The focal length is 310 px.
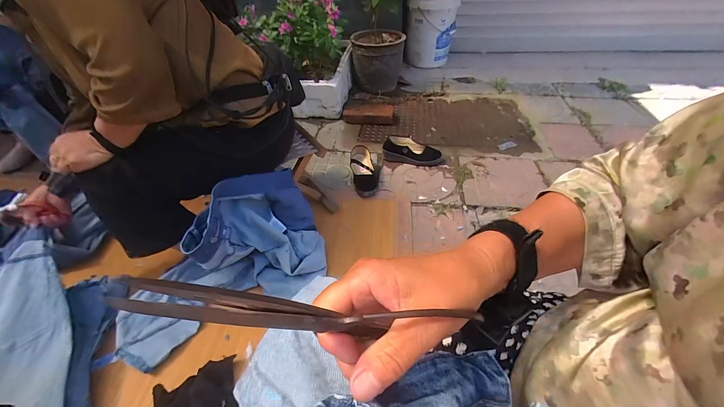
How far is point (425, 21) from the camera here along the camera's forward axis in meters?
1.732

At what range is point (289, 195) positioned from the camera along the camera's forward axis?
2.527ft

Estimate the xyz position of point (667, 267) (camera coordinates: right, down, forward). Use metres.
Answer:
(0.215, 0.045, 0.216)

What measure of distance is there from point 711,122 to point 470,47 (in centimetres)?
204.8

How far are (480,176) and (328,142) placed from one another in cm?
64.8

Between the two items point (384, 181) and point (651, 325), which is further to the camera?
point (384, 181)

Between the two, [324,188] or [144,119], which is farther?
[324,188]

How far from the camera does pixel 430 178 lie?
1156mm

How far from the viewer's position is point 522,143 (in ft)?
4.308

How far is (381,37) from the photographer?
1.626m

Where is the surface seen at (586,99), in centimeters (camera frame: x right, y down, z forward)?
(115.9, -53.5, 158.9)

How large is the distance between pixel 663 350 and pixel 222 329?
79.8 centimetres

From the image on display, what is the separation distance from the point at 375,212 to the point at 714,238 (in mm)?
870

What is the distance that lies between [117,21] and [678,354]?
751 millimetres

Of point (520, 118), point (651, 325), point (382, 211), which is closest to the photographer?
point (651, 325)

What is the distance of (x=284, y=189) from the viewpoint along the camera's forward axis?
2.494 feet

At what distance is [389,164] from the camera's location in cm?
122.8

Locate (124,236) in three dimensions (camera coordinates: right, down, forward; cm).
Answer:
(-53.7, 7.5, 69.6)

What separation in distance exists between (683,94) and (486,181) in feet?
4.331

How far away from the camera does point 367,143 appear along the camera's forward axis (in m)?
1.338

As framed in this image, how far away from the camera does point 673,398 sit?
0.642 feet

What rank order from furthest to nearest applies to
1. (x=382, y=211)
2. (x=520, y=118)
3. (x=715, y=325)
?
(x=520, y=118)
(x=382, y=211)
(x=715, y=325)

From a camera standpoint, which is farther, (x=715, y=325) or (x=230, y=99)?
(x=230, y=99)
